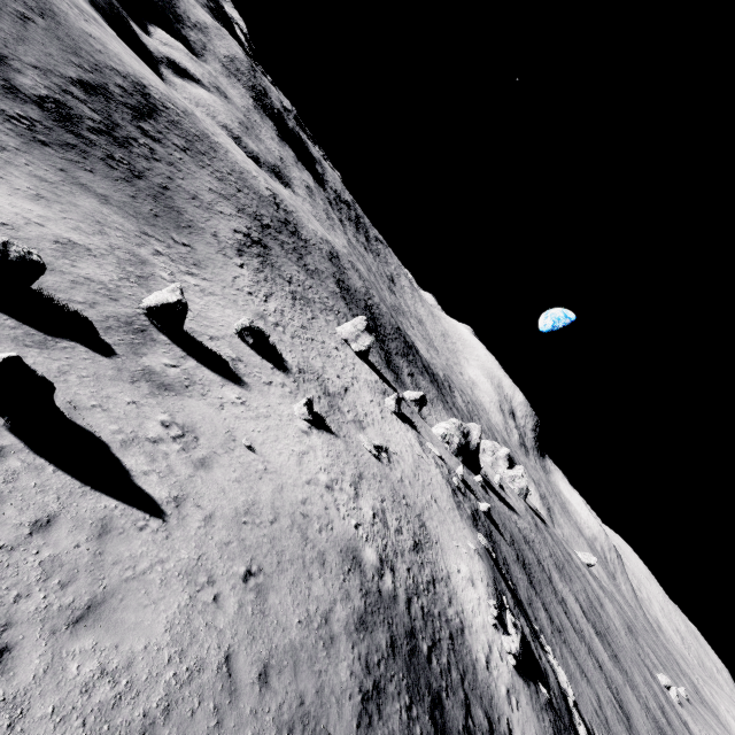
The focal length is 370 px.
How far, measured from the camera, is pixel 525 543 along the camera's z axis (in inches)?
2463

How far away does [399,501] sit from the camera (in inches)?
1001

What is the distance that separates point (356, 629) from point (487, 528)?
35517 mm

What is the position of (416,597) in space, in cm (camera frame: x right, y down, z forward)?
(236, 1112, 1775)

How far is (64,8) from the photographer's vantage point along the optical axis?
40.8 meters

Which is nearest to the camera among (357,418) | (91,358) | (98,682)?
(98,682)

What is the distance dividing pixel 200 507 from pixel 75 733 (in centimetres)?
555

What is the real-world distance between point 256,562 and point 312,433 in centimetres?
1270

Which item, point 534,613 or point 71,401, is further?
point 534,613

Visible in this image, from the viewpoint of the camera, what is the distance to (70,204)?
74.1 ft

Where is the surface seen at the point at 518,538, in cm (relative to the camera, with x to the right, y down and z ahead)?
(2464, 2783, 5997)

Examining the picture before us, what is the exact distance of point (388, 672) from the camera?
40.6 ft

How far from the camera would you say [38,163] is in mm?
22891

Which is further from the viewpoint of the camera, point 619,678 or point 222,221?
point 619,678

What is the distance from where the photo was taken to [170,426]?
42.8ft

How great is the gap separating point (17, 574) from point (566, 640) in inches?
2309

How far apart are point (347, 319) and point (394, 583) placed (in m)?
55.2

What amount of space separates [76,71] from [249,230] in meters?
21.8

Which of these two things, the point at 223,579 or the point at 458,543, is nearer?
the point at 223,579

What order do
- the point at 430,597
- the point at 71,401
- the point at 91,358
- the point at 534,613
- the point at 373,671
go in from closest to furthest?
the point at 71,401 < the point at 373,671 < the point at 91,358 < the point at 430,597 < the point at 534,613

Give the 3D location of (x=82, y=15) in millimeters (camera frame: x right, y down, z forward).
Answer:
(-35042, -43221, 45125)

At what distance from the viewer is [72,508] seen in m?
7.97

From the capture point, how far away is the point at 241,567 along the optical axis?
10.4 meters
